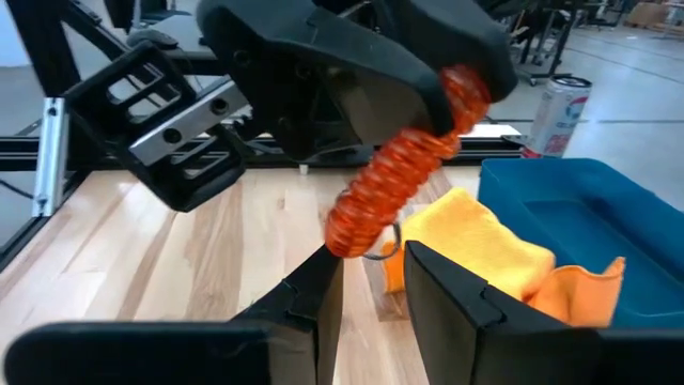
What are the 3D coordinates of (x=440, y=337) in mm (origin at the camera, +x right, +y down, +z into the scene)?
(21, 31, 75)

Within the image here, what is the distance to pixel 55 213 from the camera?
1.384ft

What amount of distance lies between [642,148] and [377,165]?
12.733 ft

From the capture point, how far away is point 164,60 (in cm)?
11.9

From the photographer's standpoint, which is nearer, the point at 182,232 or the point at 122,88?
the point at 122,88

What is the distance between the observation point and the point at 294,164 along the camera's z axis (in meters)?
0.54

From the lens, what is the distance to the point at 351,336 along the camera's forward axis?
0.31m

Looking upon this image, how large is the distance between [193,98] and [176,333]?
11.1 cm

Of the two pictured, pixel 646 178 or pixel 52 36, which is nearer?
pixel 52 36

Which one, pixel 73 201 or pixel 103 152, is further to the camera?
pixel 103 152

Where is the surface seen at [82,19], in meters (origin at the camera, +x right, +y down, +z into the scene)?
(-0.296, -0.198, 0.394)

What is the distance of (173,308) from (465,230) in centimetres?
28.9

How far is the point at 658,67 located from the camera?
4.84 metres

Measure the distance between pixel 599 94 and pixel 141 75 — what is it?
502.1 centimetres

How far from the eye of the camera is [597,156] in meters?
2.76

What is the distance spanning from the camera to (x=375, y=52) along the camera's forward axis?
2.65 inches

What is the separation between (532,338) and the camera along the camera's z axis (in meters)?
0.04
